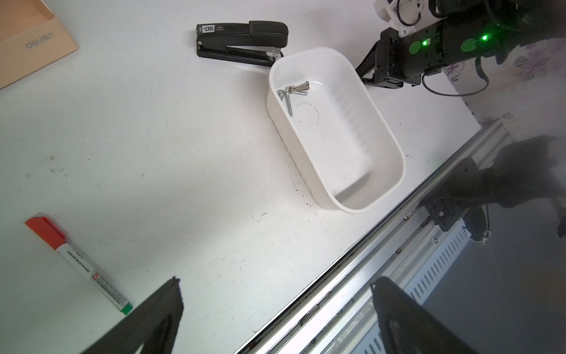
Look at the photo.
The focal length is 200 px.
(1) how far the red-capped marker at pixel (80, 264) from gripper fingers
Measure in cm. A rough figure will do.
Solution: My estimate: 26 centimetres.
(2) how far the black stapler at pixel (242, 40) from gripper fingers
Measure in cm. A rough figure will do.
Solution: My estimate: 34 centimetres.
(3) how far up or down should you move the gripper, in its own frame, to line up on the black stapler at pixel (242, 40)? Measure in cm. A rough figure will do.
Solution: In the gripper's frame, the vertical correction needed to align with the black stapler at pixel (242, 40) is 12 centimetres up.
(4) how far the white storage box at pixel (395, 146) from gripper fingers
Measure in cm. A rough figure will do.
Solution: My estimate: 31 centimetres.
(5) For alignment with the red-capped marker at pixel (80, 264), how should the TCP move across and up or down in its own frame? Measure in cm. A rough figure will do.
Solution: It's 22 centimetres left and 9 centimetres down in the gripper's frame.
